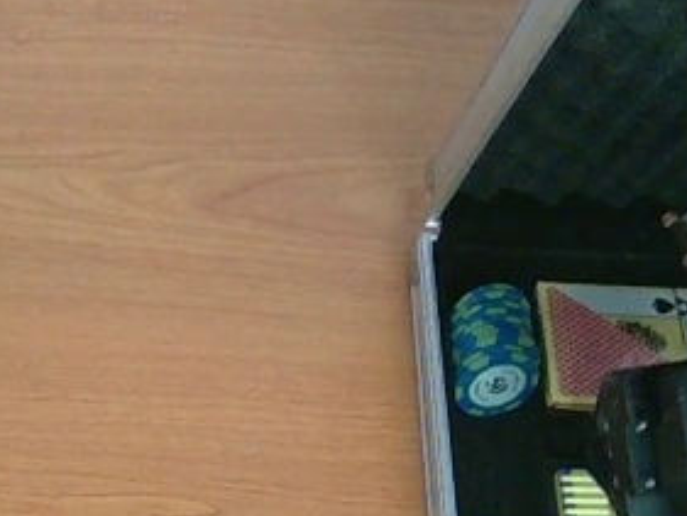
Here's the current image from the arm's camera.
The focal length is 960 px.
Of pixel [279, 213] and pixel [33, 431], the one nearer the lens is pixel [33, 431].
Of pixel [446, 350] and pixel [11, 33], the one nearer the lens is pixel [446, 350].
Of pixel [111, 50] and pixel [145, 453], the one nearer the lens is pixel [145, 453].
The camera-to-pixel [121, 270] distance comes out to 48.1 cm.
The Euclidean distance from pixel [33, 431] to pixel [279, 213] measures 17.4 cm.
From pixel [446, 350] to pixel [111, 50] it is 26.1 cm.
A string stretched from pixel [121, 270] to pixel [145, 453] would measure 10.0 cm.
